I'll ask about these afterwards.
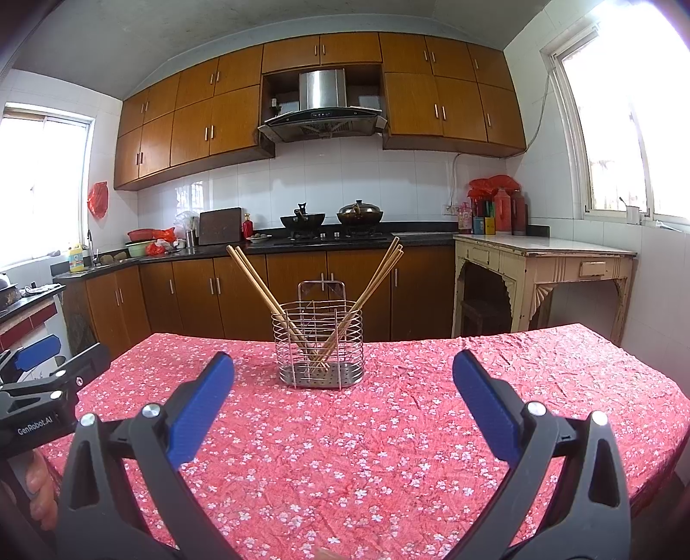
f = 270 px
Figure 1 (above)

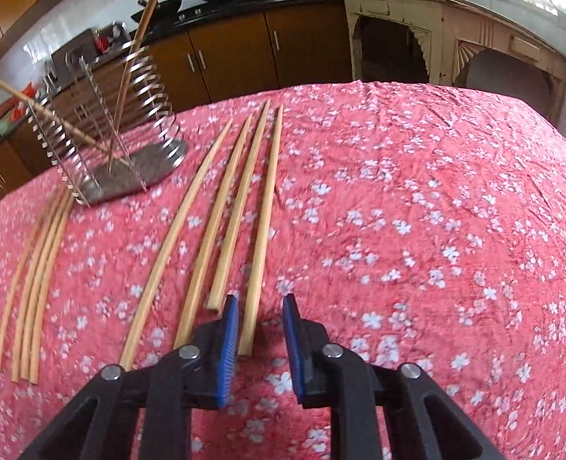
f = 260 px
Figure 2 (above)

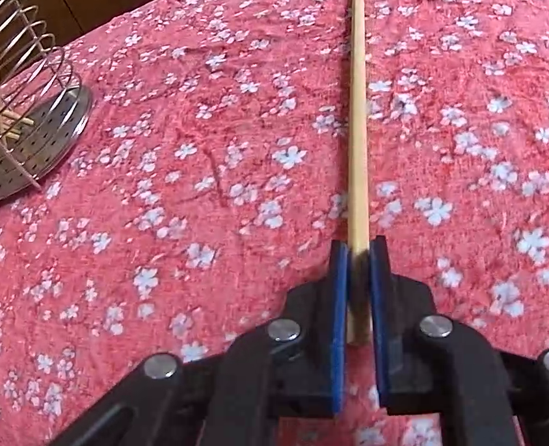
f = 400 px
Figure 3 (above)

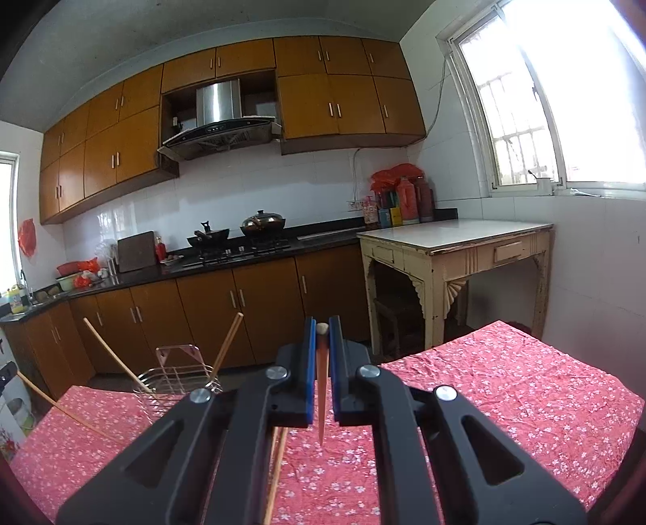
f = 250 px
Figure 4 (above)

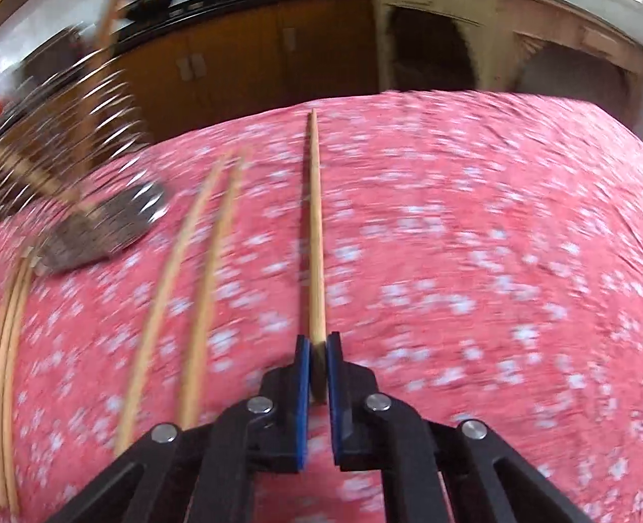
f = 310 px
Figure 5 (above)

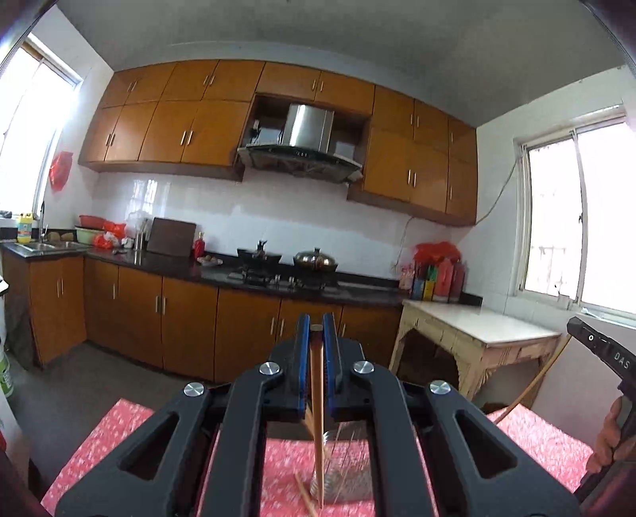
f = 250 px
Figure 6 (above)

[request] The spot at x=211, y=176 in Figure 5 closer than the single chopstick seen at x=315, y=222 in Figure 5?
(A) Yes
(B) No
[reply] (B) No
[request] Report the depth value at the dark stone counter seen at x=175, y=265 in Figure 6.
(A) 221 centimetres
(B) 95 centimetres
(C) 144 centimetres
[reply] (C) 144 centimetres
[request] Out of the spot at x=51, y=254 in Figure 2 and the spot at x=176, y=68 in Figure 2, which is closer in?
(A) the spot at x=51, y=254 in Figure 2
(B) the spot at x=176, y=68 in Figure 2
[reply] (A) the spot at x=51, y=254 in Figure 2
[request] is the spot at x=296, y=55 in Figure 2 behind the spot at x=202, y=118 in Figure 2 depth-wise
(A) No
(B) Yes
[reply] (B) Yes
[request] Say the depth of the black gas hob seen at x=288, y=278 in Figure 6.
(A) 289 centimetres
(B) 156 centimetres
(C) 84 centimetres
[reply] (B) 156 centimetres
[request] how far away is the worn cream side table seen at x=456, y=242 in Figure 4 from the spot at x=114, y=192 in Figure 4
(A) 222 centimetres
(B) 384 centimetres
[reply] (A) 222 centimetres
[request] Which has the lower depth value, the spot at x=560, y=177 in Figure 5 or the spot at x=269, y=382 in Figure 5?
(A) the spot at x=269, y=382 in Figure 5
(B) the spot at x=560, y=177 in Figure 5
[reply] (A) the spot at x=269, y=382 in Figure 5
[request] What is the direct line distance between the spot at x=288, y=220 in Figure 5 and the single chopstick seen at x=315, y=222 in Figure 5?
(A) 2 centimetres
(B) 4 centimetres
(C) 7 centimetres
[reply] (A) 2 centimetres
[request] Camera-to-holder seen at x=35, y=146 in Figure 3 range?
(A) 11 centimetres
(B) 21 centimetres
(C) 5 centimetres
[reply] (B) 21 centimetres
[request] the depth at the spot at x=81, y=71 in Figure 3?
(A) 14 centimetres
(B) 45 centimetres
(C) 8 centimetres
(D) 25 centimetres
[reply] (D) 25 centimetres
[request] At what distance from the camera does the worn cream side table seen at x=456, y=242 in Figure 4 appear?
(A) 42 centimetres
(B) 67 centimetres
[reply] (B) 67 centimetres
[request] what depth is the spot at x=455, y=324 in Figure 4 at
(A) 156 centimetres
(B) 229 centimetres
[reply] (A) 156 centimetres
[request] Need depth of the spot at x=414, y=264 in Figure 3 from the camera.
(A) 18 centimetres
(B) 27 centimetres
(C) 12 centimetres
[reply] (C) 12 centimetres
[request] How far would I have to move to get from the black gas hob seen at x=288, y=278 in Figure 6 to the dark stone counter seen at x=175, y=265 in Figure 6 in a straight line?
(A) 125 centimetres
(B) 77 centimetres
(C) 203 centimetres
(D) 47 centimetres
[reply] (B) 77 centimetres
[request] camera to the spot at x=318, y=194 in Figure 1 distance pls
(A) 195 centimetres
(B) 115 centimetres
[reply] (A) 195 centimetres
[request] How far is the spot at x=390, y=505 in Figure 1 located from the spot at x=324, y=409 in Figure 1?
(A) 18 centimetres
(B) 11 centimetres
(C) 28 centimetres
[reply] (A) 18 centimetres
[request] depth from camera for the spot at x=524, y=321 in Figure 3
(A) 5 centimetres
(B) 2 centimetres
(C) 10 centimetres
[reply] (C) 10 centimetres
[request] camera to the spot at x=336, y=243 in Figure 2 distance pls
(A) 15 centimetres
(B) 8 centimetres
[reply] (A) 15 centimetres
